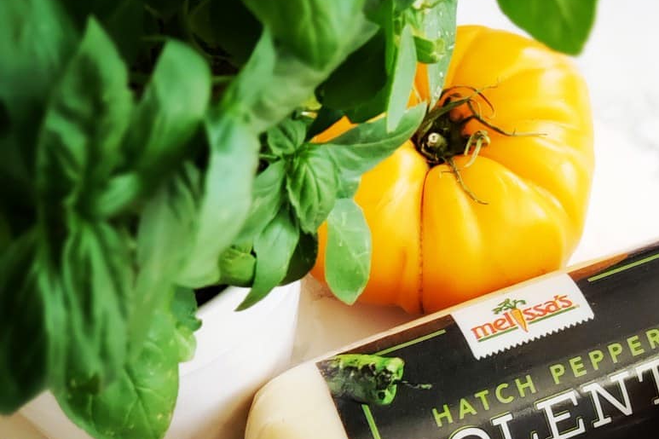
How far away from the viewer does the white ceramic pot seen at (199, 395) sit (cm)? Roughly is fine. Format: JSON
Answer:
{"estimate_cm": 46}
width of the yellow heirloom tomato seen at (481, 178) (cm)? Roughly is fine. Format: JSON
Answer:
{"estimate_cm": 10}
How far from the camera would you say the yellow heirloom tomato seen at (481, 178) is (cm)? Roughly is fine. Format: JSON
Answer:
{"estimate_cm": 50}
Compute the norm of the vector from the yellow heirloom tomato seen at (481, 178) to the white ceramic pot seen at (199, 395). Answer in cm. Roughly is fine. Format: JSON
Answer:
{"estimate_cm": 12}
